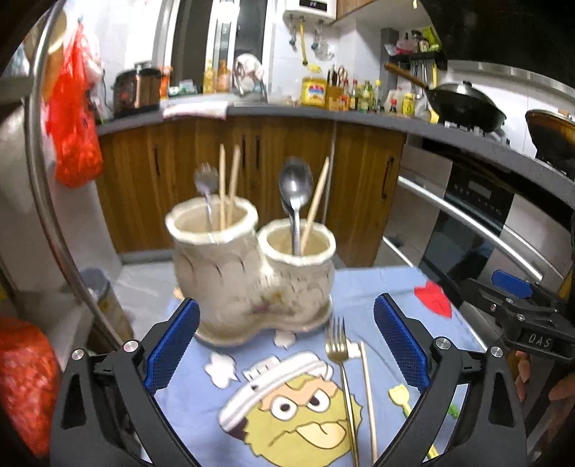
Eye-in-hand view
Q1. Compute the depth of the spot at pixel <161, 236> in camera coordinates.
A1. About 102.3 cm from the camera.

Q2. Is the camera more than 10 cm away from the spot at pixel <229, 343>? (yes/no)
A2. yes

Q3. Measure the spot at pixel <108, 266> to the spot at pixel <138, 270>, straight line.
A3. It comes to 19.4 cm.

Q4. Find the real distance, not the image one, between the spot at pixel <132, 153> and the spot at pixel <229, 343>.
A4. ~97.5 cm

